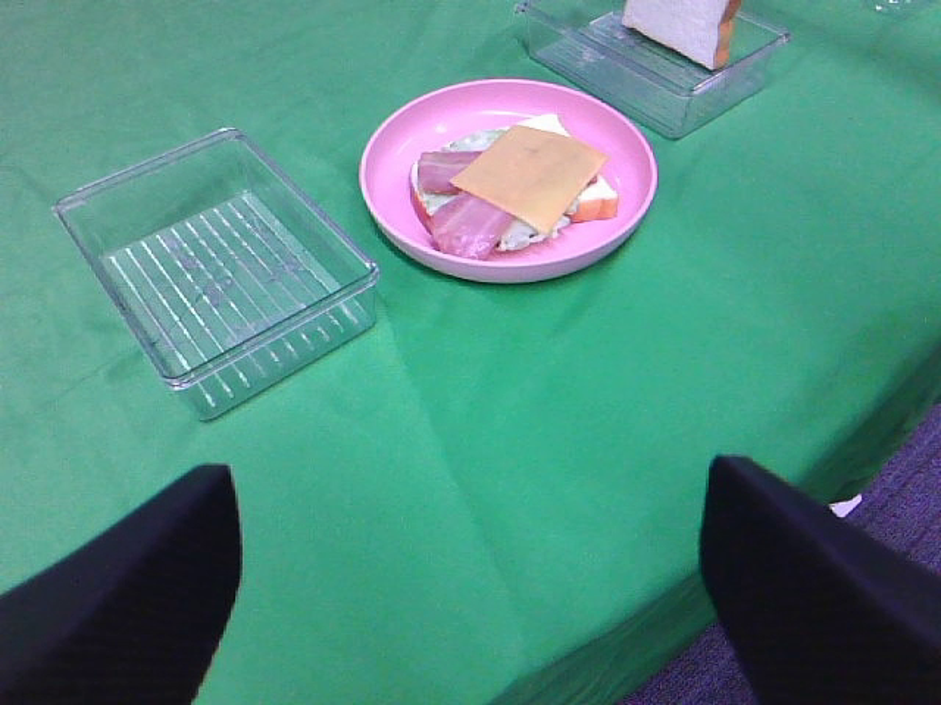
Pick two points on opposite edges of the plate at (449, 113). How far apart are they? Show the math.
Physical size ≈ 20.7 cm
Edge pixels: (360, 180), (656, 180)
Size in pixels = 656 - 360 = 296 px
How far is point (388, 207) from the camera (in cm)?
51.8
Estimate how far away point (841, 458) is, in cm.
43.4
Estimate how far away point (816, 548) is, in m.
0.088
